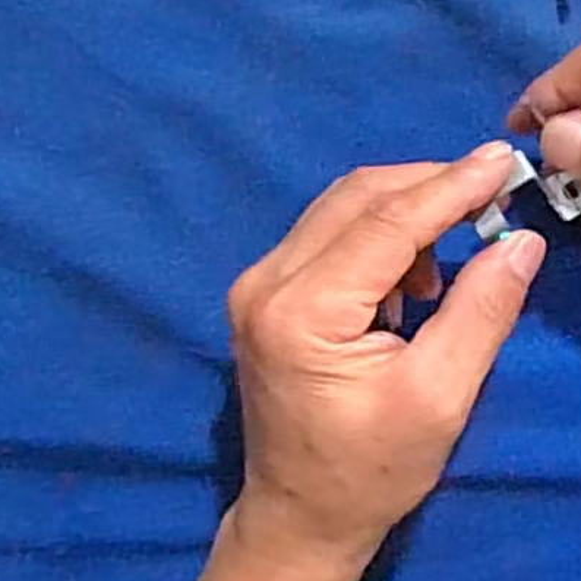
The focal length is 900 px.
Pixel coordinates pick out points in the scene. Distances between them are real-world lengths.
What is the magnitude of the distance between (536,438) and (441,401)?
3.54 inches

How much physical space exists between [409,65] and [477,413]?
0.443 feet

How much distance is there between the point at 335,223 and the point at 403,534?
13.3cm

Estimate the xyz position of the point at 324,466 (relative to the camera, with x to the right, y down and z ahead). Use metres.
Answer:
(0.011, 0.051, 0.271)

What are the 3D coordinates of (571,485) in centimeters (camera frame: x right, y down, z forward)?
(10.7, 7.4, 33.8)

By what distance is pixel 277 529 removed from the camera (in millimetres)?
288

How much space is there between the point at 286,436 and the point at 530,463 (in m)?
0.113

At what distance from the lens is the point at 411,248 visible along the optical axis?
0.264 m

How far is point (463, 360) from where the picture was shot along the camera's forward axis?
26.7cm

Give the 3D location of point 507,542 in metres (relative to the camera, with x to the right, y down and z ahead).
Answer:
(0.083, 0.096, 0.345)

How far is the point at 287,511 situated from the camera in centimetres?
28.4

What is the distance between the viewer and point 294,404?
10.54 inches

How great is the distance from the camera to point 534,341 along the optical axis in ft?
1.096

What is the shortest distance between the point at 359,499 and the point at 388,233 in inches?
3.13

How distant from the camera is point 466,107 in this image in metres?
0.334

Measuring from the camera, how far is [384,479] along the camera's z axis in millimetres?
271

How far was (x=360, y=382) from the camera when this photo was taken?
26.5cm
